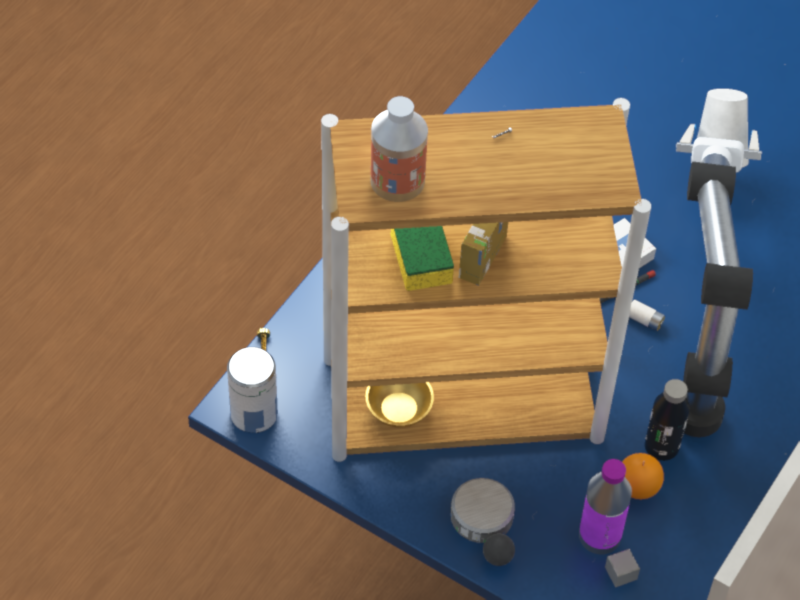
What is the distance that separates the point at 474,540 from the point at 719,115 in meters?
0.754

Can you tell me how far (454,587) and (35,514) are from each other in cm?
72.8

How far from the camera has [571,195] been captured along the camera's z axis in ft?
8.002

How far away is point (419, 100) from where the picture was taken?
4.077m

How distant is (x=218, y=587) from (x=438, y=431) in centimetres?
75.9

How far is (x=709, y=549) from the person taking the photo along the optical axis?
9.050 feet

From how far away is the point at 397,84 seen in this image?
4.101 m

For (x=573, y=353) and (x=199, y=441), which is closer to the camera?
(x=573, y=353)

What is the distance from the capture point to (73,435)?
3.603 metres

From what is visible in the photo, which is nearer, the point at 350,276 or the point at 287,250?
the point at 350,276

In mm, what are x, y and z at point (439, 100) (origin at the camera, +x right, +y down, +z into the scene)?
(79, -397, 4079)

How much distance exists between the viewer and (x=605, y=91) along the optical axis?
323.2cm

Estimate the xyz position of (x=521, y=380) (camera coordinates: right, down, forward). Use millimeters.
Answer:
(171, 114, 2890)

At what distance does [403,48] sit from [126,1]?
1.909 ft

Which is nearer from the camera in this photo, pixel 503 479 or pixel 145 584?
pixel 503 479

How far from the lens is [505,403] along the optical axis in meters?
2.867

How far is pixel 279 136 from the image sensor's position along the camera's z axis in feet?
13.168
